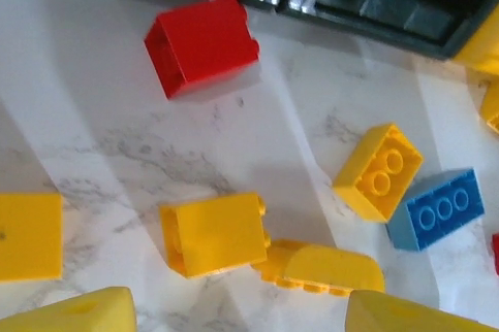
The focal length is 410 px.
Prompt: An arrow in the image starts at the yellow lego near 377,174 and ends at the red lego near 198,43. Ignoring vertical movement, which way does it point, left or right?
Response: left

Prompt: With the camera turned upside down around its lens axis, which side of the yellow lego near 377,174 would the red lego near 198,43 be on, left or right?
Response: right

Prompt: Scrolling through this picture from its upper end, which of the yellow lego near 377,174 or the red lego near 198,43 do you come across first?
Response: the red lego

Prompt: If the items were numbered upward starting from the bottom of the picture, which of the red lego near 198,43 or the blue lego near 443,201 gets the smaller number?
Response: the blue lego

